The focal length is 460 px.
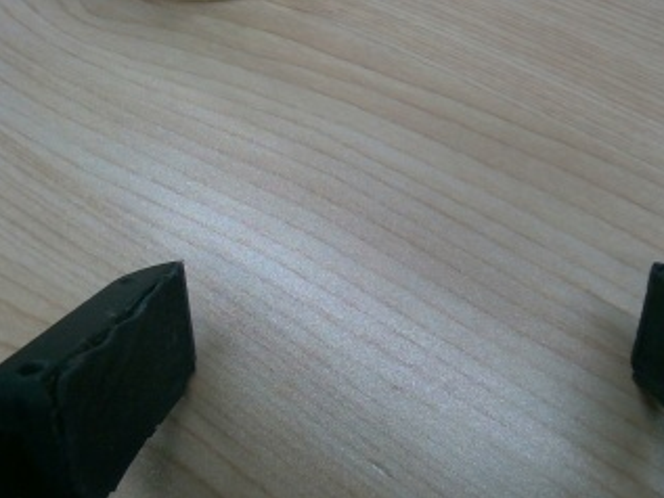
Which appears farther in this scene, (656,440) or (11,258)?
(11,258)

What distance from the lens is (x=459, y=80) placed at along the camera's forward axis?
131 millimetres

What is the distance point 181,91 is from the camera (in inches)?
5.37

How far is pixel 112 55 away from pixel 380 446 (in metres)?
0.136

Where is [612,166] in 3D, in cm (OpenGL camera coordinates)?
(7.3, 2.2, -11.2)

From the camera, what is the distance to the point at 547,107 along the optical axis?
0.407 feet

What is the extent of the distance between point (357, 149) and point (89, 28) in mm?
98

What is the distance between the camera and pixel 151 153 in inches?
5.00

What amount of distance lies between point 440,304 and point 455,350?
0.011 meters

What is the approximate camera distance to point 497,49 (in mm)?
136

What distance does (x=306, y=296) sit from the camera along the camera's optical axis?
0.105 m

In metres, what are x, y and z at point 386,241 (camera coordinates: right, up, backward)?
(0.013, 0.002, -0.109)

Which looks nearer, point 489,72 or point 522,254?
point 522,254

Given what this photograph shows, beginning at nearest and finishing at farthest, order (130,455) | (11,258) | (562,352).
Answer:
(130,455)
(562,352)
(11,258)

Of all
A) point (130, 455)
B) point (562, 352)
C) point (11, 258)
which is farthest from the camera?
point (11, 258)

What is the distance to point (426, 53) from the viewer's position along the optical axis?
137 millimetres

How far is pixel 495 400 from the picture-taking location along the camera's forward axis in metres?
0.091

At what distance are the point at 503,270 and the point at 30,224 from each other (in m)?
0.117

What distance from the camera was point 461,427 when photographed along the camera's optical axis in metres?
0.090

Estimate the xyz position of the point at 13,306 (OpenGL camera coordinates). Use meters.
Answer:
(-0.072, -0.013, -0.110)

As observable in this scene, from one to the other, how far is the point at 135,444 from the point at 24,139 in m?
0.102

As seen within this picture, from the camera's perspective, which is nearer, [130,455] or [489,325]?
[130,455]
